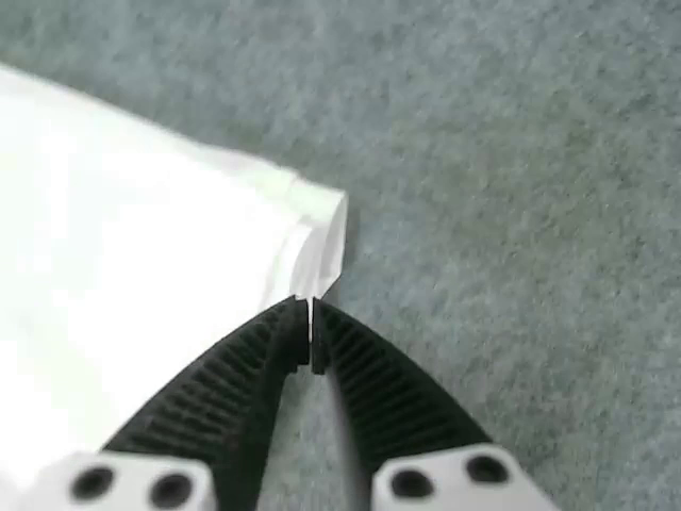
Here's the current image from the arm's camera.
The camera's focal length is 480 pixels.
the point at [264, 341] distance to camera: 4 inches
the point at [302, 197] camera depth: 7 inches
camera depth of the point at [540, 111]: 7 inches
the point at [40, 38] to the point at [540, 111] dist: 7 inches
camera range to the point at [40, 38]: 7 inches
the point at [531, 52] distance from viewpoint: 7 inches
the point at [405, 299] depth from viewpoint: 8 inches
